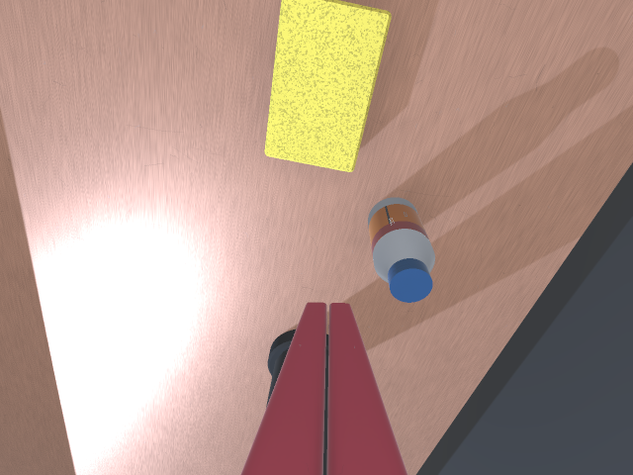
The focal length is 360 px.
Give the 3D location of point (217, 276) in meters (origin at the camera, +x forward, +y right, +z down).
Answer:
(0.390, -0.107, 0.042)

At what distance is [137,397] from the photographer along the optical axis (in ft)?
1.646

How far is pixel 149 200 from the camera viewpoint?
34.9 centimetres

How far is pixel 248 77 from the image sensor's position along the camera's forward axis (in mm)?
290

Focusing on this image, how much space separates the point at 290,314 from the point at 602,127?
0.337 m

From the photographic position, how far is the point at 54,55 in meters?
0.290

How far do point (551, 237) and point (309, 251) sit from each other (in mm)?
233

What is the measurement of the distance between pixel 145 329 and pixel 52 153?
0.217m

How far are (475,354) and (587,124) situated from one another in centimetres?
26.7

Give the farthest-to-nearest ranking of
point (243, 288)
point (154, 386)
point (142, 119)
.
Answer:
point (154, 386)
point (243, 288)
point (142, 119)

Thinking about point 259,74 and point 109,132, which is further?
point 109,132

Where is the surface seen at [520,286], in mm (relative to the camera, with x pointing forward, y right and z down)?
(374, 211, 51)

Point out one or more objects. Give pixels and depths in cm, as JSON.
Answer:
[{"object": "bottle", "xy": [401, 248], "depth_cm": 26.6}, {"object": "sponge", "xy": [323, 80], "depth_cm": 25.3}]

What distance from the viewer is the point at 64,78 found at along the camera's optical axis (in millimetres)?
298

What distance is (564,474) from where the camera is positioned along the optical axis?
1.903ft

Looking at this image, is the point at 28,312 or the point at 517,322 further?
the point at 28,312

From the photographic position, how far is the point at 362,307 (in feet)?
1.311

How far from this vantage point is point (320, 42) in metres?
0.242
